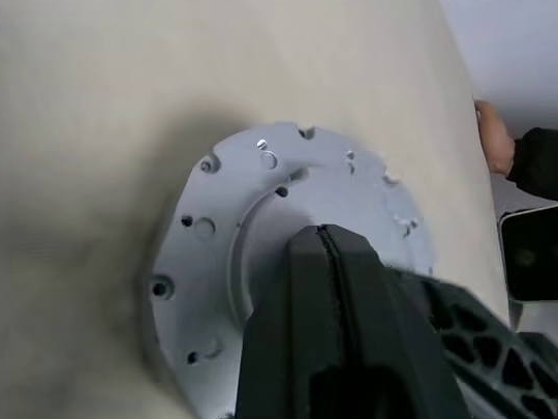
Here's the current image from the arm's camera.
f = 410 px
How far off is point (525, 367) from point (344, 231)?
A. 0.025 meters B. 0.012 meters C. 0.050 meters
C.
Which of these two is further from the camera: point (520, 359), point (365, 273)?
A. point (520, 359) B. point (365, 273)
A.
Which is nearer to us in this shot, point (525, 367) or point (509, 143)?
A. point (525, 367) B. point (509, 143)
A.
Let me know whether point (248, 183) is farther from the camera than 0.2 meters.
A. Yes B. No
B.
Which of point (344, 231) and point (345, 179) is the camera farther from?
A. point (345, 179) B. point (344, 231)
A.
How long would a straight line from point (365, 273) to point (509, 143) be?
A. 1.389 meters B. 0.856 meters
B.
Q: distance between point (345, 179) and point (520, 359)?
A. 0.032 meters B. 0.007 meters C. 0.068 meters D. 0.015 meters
C.
